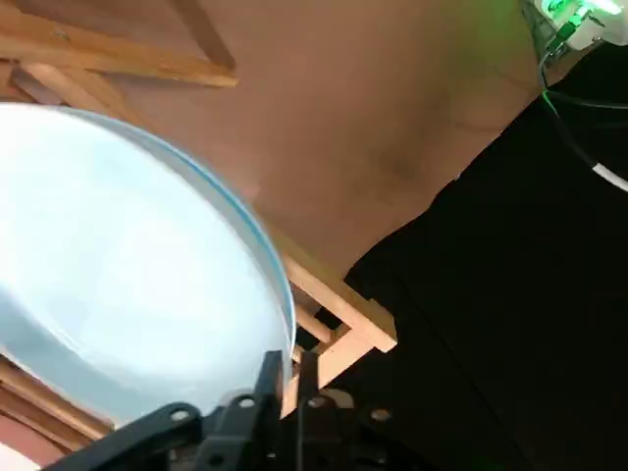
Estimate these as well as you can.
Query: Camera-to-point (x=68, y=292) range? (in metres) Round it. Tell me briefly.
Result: From where the picture was taken, point (x=68, y=292) is about 0.19 metres away.
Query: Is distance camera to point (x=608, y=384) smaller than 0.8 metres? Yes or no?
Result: yes
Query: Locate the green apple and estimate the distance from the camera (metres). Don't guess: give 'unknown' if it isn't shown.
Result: unknown
